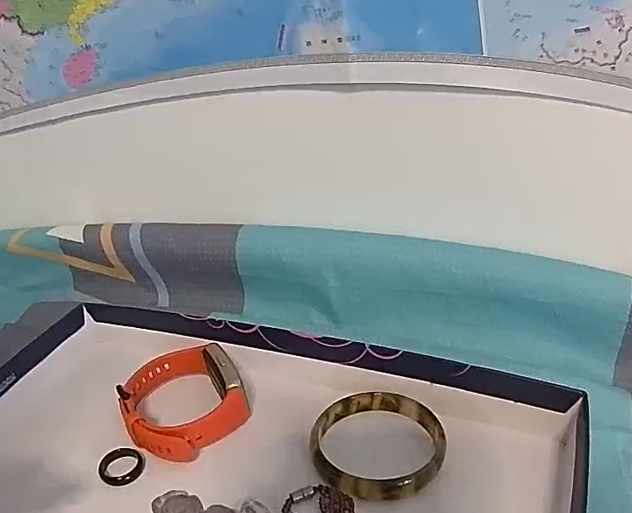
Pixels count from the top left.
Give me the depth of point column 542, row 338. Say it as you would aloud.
Three hundred four millimetres
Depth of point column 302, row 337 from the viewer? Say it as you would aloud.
Two hundred sixty-nine millimetres
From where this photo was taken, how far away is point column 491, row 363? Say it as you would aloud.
Three hundred six millimetres
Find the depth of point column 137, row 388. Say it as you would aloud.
Two hundred sixty-five millimetres
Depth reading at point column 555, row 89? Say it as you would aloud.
Two hundred seventy-one millimetres
